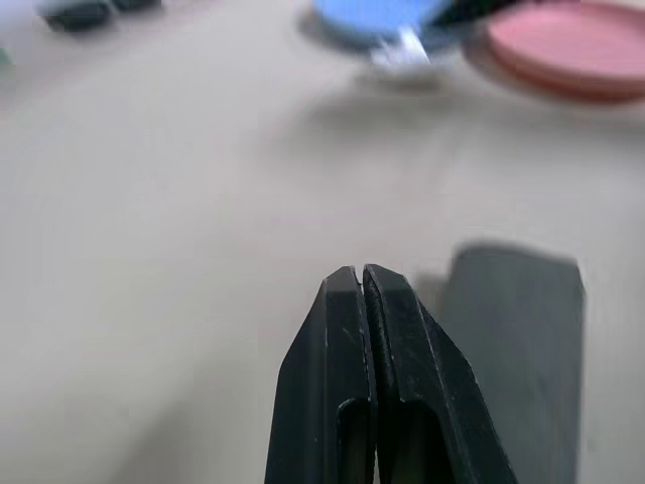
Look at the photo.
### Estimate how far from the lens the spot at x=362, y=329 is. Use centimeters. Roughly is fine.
7cm

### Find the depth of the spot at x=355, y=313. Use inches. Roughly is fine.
3in

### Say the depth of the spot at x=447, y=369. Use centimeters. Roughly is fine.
6cm

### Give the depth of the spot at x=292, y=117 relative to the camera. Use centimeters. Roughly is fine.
32cm

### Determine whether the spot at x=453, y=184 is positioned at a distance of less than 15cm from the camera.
No

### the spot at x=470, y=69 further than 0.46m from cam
No

